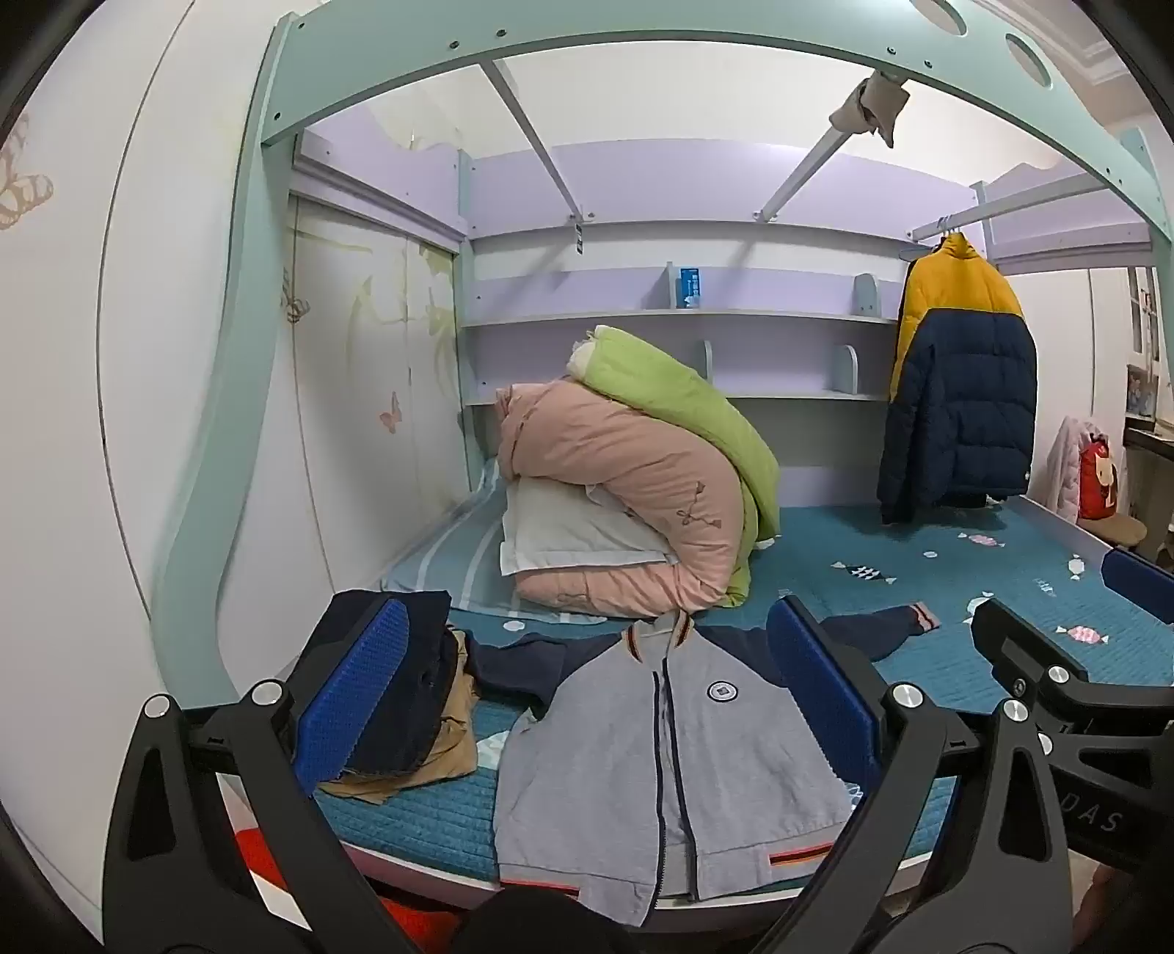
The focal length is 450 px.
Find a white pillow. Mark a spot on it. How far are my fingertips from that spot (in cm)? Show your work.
Where the fingertips would meet: at (586, 590), depth ≈ 13.1 cm
White pillow: at (552, 525), depth ≈ 86.7 cm
Ahead = object depth − fingertip depth = 86.7 − 13.1 = 73.6 cm
Right of the fingertips ≈ -6.9 cm
Down from the fingertips ≈ 6.5 cm
Total distance = √(ahead² + right² + down²) = √(73.6² + (-6.9)² + 6.5²) = 74.2 cm
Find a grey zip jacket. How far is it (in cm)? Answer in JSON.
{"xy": [662, 766], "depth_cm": 49.7}
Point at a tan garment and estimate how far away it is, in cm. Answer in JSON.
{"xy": [454, 750], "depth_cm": 48.2}
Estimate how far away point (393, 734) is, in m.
0.41
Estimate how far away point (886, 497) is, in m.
1.03
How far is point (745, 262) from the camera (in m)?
1.21
